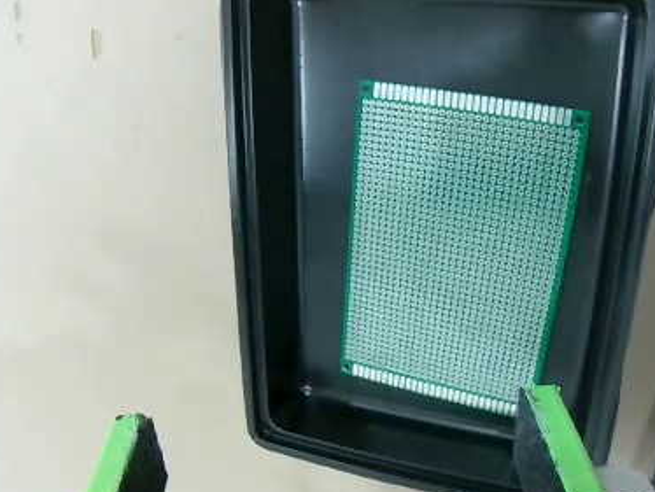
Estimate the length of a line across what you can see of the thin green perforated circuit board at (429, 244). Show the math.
Real size ≈ 7.8 cm
Opposite edges: (351, 233), (562, 265)
Size in pixels = √((562 - 351)² + (265 - 233)²) = 213 px
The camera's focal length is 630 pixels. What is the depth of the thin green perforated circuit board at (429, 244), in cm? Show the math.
Distance = focal length × real size / size in pixels = 630 × 7.8 / 213 = 23.1 cm
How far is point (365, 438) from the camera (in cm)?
24.6
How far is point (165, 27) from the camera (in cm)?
23.6
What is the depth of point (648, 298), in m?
0.207
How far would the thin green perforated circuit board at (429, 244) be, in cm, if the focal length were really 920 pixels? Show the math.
Distance = focal length × real size / size in pixels = 920 × 7.8 / 213 = 33.7 cm
